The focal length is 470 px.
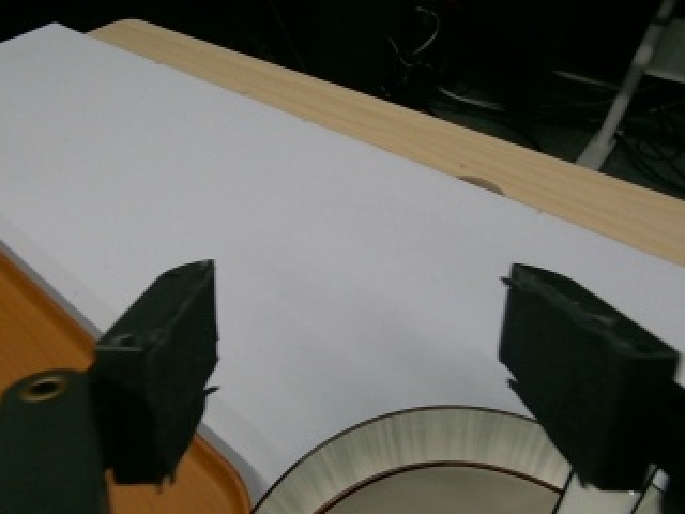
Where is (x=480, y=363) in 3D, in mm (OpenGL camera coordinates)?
(68, -53, -235)

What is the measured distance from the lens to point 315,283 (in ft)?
0.888

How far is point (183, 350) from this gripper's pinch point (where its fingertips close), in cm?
4.8

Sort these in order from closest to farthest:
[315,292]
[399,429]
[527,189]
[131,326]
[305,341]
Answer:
[131,326]
[399,429]
[305,341]
[315,292]
[527,189]

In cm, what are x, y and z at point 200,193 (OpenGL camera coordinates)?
(-10.2, 4.5, -32.7)

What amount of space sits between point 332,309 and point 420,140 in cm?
21.0

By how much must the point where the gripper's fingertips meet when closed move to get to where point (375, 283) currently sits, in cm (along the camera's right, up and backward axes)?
(1.7, -0.9, -15.8)

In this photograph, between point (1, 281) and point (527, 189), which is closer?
point (1, 281)

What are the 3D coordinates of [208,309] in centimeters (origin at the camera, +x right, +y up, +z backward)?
(-2.5, -1.0, -8.7)

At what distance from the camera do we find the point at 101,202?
1.058 feet

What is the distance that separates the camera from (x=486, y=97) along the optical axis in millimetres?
1638

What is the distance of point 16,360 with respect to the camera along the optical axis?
23.1 cm

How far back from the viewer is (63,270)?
0.913 feet

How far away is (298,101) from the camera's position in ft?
1.482

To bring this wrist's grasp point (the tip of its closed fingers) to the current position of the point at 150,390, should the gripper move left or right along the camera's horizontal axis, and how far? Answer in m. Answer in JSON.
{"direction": "left", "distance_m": 0.029}

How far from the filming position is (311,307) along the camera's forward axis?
0.851 ft

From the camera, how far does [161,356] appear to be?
0.217ft

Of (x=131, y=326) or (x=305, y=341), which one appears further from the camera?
(x=305, y=341)

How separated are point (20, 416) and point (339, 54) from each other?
1525mm

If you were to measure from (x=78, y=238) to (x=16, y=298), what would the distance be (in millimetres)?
55

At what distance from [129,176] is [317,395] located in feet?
0.753

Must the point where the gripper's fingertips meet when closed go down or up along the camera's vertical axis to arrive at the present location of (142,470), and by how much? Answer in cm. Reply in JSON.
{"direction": "down", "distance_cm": 2.5}

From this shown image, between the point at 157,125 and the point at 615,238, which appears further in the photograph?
the point at 157,125

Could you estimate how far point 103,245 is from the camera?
29.4 centimetres

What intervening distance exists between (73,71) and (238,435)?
0.441 m

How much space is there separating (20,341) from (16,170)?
0.181m

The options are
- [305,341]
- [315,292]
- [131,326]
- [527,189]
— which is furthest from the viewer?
[527,189]
